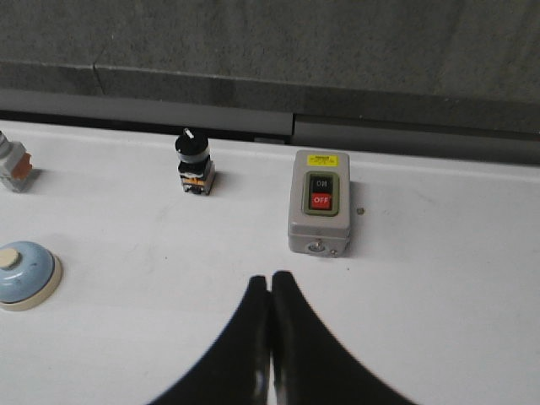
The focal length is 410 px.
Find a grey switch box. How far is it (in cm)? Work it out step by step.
Position in the image: (319, 208)
Endpoints: (317, 255), (323, 152)
Apparent span = √((323 - 317)² + (255 - 152)²) = 103 px
Physical span ≈ 10.7 cm
Distance from the camera = focal length × physical span / apparent span = 410 × 10.7 / 103 = 42.6 cm
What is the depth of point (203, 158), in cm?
43.1
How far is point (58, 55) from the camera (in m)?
0.476
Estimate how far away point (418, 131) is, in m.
0.483
